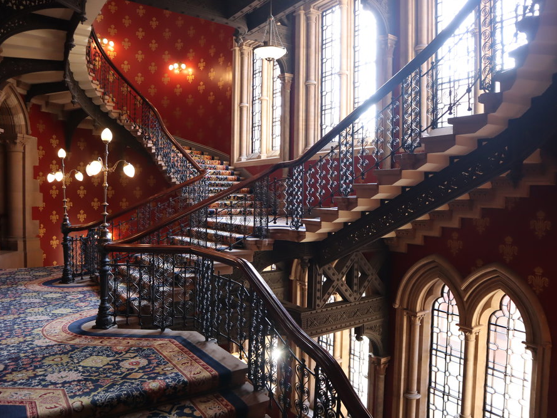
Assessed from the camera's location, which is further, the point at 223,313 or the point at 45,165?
the point at 45,165

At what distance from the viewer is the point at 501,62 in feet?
12.5

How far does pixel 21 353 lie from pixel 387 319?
18.7 feet

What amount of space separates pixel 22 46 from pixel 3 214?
4519 millimetres

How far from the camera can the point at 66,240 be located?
24.0 ft

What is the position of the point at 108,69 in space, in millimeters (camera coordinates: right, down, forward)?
(-3895, -3192, 10202)

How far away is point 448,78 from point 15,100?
9.26 metres

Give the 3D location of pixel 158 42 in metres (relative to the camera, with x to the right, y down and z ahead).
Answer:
(-3.52, -4.88, 13.06)

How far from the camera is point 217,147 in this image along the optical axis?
1298cm

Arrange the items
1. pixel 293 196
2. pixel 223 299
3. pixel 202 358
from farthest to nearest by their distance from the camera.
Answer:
pixel 293 196 → pixel 223 299 → pixel 202 358

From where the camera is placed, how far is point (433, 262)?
698 centimetres

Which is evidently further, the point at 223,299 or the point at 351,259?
the point at 351,259

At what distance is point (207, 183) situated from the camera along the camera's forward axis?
8912mm

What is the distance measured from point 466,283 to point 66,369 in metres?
5.30

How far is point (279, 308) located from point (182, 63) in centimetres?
1161

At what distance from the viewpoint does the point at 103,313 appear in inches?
185

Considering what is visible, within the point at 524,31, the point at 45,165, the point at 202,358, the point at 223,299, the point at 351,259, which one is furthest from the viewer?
the point at 45,165

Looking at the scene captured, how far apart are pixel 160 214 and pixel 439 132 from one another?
7.68 meters

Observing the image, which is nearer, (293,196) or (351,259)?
(293,196)

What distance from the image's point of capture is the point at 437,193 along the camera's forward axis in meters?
4.88

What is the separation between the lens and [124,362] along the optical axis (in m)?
3.76

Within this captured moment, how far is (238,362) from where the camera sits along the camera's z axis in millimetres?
3710

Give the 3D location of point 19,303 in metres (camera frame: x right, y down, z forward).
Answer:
(-3.36, 1.22, 5.78)
